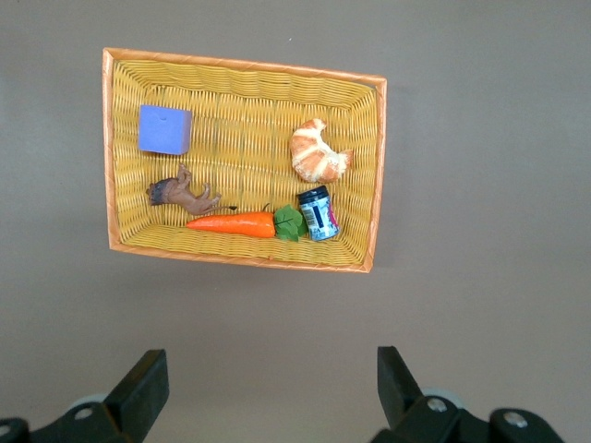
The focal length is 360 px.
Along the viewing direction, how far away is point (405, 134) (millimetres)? 569
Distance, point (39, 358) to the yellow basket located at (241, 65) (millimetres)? 594
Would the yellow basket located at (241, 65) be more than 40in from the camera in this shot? no
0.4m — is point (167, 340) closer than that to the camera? no
